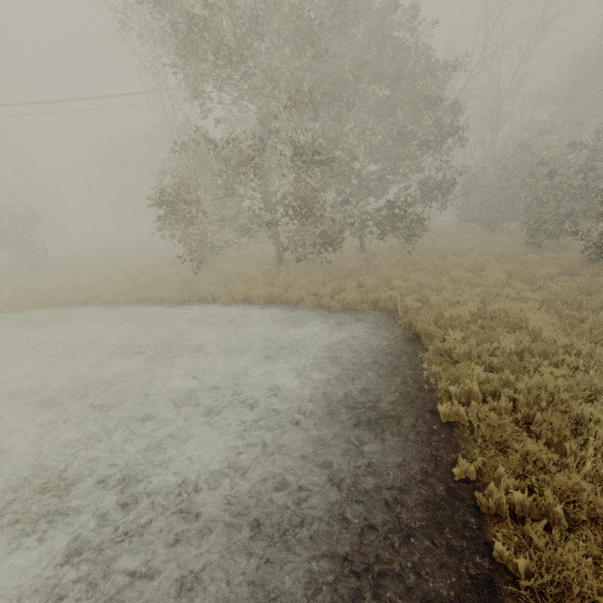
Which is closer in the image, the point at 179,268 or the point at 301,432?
the point at 301,432

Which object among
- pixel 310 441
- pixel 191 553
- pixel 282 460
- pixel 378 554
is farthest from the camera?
pixel 310 441

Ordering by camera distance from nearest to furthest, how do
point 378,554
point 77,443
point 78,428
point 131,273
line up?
point 378,554 → point 77,443 → point 78,428 → point 131,273

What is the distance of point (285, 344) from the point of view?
8.73m

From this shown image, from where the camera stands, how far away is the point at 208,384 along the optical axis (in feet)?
23.4

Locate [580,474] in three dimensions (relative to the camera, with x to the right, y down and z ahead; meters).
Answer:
(3.22, 2.00, 3.48)

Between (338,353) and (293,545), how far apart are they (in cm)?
467

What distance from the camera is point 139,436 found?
18.6 feet

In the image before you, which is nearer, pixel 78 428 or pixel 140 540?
pixel 140 540

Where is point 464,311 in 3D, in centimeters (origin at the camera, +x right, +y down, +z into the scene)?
(435, 26, 806)

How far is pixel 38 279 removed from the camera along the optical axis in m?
18.8

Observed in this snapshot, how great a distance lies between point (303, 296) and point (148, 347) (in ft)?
19.2

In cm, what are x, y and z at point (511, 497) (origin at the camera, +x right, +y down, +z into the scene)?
(247, 230, 355)

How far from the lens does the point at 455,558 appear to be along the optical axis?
3242mm

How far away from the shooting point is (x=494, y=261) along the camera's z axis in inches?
546

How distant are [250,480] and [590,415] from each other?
5.32 meters

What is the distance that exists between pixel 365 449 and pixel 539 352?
14.3 feet

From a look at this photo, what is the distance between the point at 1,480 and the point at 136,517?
9.49ft

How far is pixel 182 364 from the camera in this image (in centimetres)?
830

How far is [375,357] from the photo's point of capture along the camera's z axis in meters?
7.45

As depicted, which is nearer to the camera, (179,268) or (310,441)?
(310,441)

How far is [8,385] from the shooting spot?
8234 mm

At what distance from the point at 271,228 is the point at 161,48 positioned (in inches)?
429
